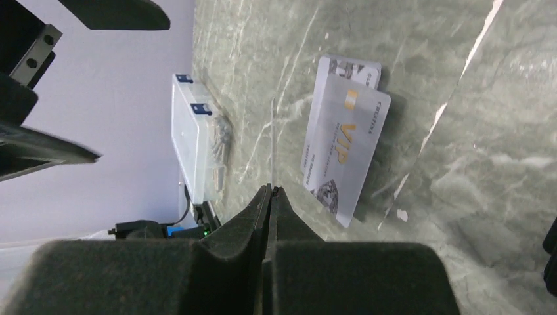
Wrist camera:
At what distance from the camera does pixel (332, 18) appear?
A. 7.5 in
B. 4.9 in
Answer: A. 7.5 in
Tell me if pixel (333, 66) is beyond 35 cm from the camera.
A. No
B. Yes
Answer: A. No
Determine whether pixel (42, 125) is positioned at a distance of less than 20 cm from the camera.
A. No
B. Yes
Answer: A. No
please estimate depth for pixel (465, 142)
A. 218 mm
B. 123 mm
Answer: B. 123 mm
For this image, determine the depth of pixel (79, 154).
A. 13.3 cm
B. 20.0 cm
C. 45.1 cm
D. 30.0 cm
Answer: A. 13.3 cm
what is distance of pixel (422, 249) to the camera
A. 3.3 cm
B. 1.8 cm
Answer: A. 3.3 cm
